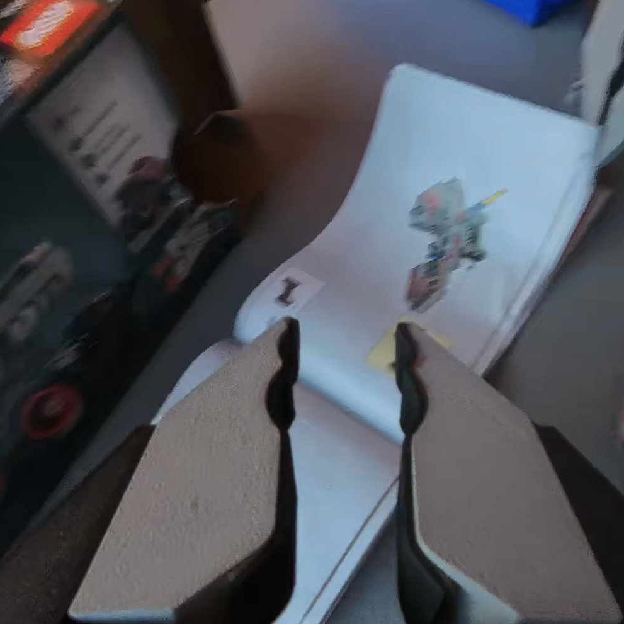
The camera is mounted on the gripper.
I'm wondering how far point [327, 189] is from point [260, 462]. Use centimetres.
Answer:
27.6
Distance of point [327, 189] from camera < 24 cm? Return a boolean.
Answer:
false
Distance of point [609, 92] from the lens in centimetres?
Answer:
24.2
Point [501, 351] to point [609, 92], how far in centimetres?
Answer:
13.0
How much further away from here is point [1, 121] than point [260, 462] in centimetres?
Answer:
11.0
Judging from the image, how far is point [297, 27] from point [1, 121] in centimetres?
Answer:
30.5
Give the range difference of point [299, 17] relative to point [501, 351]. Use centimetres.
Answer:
18.9
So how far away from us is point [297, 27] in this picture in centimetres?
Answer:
43.7
